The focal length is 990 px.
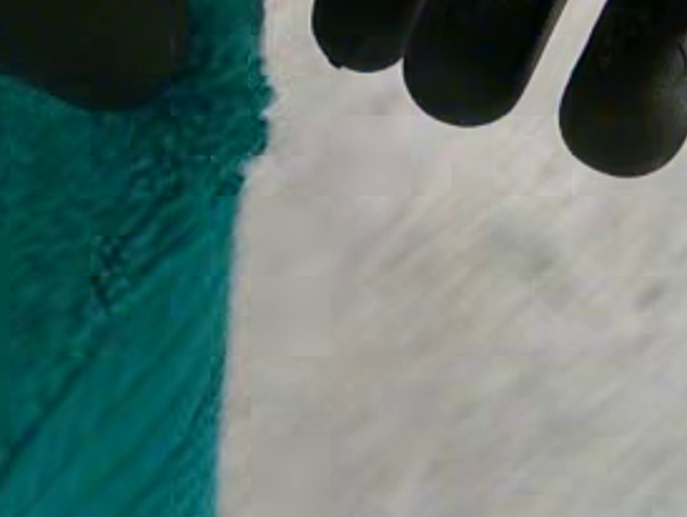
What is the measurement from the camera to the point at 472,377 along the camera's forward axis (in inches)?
19.33

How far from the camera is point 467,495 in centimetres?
49.7

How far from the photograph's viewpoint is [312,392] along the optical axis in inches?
19.04

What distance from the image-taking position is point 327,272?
480mm

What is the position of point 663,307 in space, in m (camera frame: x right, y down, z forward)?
(0.159, 0.023, 0.500)

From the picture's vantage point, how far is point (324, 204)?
0.476 m

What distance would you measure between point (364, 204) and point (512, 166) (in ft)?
0.246

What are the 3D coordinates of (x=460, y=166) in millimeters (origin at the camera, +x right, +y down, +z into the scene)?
(57, -45, 481)

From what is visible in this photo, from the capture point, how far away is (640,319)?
499 mm

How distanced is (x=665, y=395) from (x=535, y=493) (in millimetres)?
81

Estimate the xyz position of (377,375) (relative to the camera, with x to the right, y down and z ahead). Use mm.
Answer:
(16, 55, 486)

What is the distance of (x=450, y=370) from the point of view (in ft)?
1.606

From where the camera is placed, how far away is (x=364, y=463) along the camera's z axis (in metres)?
0.489

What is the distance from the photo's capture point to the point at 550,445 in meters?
0.501

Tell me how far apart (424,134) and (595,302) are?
0.389 ft

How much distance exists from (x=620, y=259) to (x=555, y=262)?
34 mm
